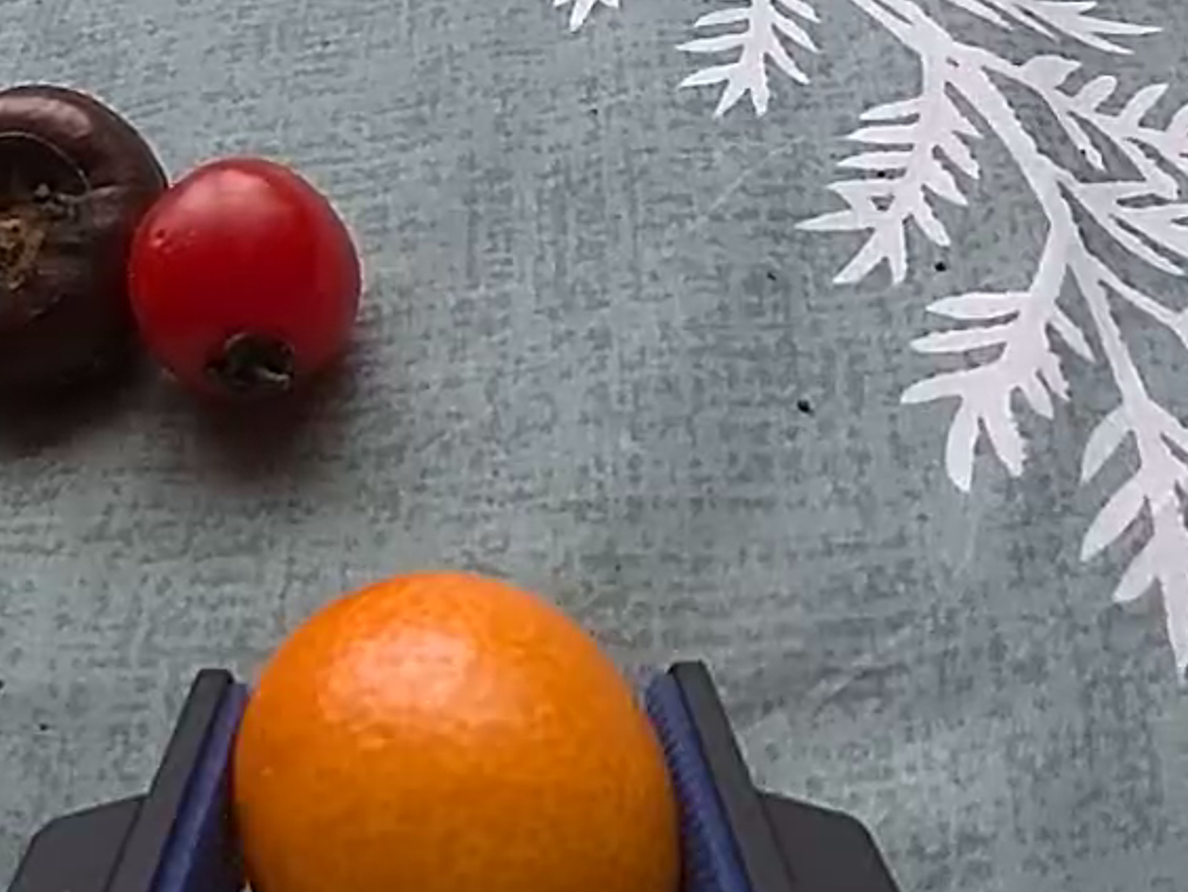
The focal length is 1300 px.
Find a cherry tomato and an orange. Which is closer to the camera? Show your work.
Cherry tomato: at (247, 261), depth ~ 15.2 cm
Orange: at (444, 773), depth ~ 9.3 cm
Depths: 9.3 < 15.2
Closer: orange
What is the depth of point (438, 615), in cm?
10.4
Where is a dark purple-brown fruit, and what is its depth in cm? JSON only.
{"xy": [13, 224], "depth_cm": 16.5}
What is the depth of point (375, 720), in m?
0.097
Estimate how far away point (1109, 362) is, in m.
0.140
